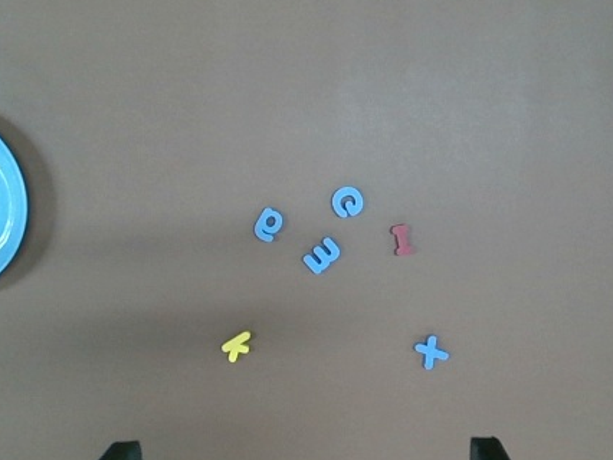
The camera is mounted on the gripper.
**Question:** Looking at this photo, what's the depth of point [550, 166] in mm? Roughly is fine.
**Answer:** About 570 millimetres

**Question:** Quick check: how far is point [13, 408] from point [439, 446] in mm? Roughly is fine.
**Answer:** About 470 millimetres

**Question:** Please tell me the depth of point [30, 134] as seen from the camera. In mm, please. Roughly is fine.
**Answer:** About 586 millimetres

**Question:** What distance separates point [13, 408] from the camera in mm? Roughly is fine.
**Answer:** About 619 millimetres

